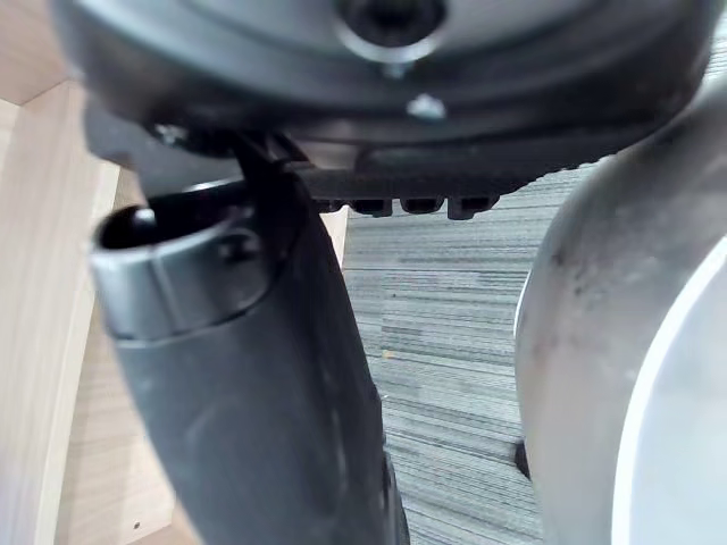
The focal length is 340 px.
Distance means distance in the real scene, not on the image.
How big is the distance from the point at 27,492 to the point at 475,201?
47.6cm

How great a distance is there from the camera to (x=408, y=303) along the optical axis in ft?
1.788

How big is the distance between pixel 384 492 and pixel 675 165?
8.0cm

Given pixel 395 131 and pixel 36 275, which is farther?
pixel 36 275

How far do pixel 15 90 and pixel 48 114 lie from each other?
8.2 cm

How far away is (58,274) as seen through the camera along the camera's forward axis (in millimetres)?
334

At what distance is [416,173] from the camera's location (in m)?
0.062

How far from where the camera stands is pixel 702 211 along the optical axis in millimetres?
53

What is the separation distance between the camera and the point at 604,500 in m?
0.068

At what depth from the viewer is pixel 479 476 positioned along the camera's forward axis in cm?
47.2

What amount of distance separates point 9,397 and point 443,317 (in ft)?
1.706

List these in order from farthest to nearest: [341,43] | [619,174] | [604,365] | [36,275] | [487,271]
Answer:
[487,271]
[36,275]
[604,365]
[619,174]
[341,43]

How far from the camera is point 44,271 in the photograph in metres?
0.344

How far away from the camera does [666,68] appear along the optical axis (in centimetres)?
4.7

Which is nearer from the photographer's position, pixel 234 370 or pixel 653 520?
pixel 234 370

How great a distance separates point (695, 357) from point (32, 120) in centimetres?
61.2

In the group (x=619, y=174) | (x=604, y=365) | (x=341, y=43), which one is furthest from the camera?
(x=604, y=365)

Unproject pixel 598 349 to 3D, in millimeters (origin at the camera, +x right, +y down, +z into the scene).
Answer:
(60, 19, 90)

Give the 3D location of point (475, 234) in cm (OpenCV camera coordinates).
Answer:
(15.5, -6.6, 50.7)

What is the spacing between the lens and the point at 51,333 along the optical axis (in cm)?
33.2

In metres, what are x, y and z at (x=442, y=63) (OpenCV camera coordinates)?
(0.009, -0.027, 0.042)

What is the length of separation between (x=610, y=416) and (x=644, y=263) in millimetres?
50

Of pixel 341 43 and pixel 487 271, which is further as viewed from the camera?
pixel 487 271
